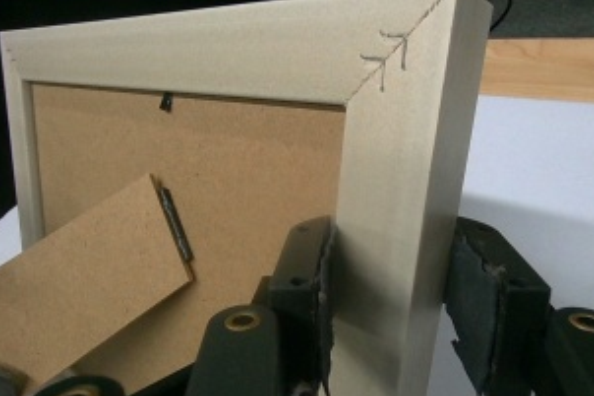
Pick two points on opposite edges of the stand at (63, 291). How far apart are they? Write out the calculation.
True span: about 4.9 cm
Endpoints: (34, 245), (97, 345)
Span in the image = sqrt((97 - 34)^2 + (345 - 245)^2) = 118 px
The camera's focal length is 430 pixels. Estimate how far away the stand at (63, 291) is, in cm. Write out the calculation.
Depth = focal length * true span / span in the image = 430 * 4.9 / 118 = 17.9 cm
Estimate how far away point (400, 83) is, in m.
0.085
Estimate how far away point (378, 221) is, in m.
0.092
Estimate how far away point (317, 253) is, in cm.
8.7
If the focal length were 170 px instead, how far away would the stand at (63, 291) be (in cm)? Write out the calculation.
Depth = focal length * true span / span in the image = 170 * 4.9 / 118 = 7.1 cm
